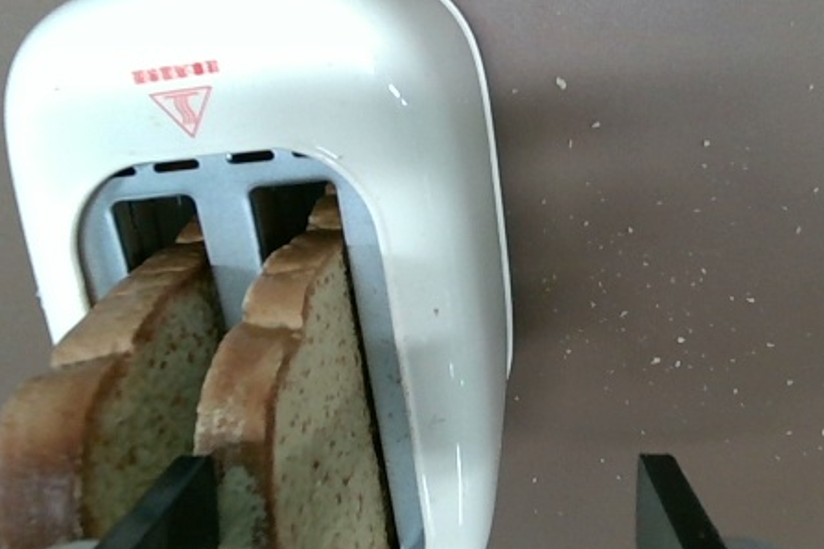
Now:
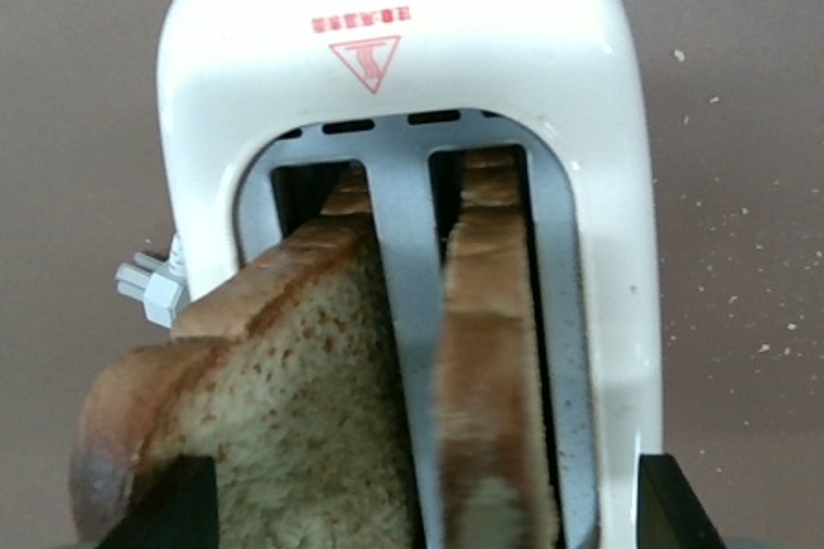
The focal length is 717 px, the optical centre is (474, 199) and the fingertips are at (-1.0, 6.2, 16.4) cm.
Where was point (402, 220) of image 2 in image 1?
[231, 246]
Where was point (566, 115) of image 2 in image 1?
[363, 155]
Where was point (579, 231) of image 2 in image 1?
[382, 257]
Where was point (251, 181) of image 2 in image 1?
[94, 215]
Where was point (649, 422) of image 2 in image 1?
[469, 433]
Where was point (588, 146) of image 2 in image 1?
[386, 181]
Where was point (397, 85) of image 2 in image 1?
[212, 129]
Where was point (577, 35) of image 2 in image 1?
[368, 84]
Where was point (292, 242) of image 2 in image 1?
[144, 269]
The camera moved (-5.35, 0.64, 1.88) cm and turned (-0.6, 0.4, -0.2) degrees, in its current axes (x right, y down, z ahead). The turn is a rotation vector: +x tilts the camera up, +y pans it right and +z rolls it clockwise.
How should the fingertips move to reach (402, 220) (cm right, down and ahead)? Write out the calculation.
Same point in image 1: (231, 246)
Lens distortion: small
Corrected for the turn = (231, 246) rotated by (0.6, -0.4, 0.2) degrees = (225, 238)
Shift in x = 225 - 402 = -177 px
Pixels from centre = 225 - 474 = -249 px
Depth = (focal length * move right - pixels from centre * move ahead) / shift = (717 * (-5.35) - (-249) * 1.88) / (-177) = (-3835.95 - (-468.12)) / (-177) = -3367.83 / (-177) = 19.0 cm
Right of the camera = (x - centre x) * depth / focal length = (402 - 474) * 19.0 / 717 = -1.9 cm
Down from the camera = (y - centre y) * depth / focal length = (220 - 199) * 19.0 / 717 = 0.6 cm
Offset = (right, down, depth) - fingertips = (-1.9, 0.6, 19.0) - (-1.0, 6.2, 16.4) = (-0.9, -5.6, 2.6) cm
Between the fingers? no
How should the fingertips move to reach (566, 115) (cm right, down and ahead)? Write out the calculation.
Same point in image 1: (363, 155)
Lens distortion: small
Corrected for the turn = (363, 155) rotated by (0.6, -0.4, 0.2) degrees = (358, 147)
Shift in x = 358 - 566 = -208 px
Pixels from centre = 358 - 474 = -116 px
Depth = (focal length * move right - pixels from centre * move ahead) / shift = (717 * (-5.35) - (-116) * 1.88) / (-208) = (-3835.95 - (-218.08)) / (-208) = -3617.87 / (-208) = 17.4 cm
Right of the camera = (x - centre x) * depth / focal length = (566 - 474) * 17.4 / 717 = 2.2 cm
Down from the camera = (y - centre y) * depth / focal length = (115 - 199) * 17.4 / 717 = -2.0 cm
Offset = (right, down, depth) - fingertips = (2.2, -2.0, 17.4) - (-1.0, 6.2, 16.4) = (3.2, -8.2, 1.0) cm
Between the fingers? no
